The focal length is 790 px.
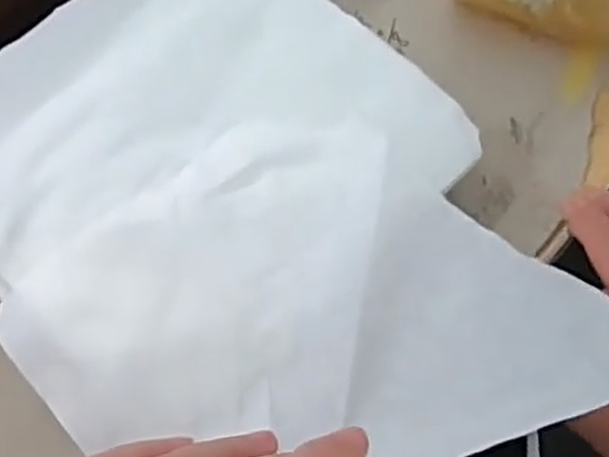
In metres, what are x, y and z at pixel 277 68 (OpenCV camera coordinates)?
(-0.014, -0.082, 0.406)

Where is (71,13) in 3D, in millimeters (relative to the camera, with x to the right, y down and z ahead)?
(-122, -112, 404)

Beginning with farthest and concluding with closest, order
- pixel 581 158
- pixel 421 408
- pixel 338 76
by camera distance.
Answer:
pixel 581 158 > pixel 338 76 > pixel 421 408

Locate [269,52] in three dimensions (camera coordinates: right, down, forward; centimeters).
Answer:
(-1.9, -9.1, 41.0)

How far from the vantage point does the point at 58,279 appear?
353 millimetres

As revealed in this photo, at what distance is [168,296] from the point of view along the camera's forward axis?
13.75 inches

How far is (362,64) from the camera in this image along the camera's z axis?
1.362 feet

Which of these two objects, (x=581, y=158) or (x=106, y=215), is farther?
(x=581, y=158)

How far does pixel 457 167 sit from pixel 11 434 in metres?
0.255

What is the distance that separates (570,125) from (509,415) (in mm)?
229

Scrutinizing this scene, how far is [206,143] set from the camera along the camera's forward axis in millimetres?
383

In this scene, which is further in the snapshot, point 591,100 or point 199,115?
point 591,100

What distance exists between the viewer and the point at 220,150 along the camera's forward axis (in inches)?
15.03

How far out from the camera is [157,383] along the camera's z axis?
1.084ft

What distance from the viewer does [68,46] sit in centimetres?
39.6

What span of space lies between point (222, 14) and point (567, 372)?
24.5cm

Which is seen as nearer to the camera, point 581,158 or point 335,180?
point 335,180

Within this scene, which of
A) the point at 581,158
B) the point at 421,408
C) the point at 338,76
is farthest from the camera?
the point at 581,158

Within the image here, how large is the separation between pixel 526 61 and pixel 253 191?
0.680ft

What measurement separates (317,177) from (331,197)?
13mm

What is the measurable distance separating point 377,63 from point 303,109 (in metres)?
0.051

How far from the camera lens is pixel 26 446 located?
0.358 metres

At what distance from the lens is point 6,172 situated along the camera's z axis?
14.64 inches
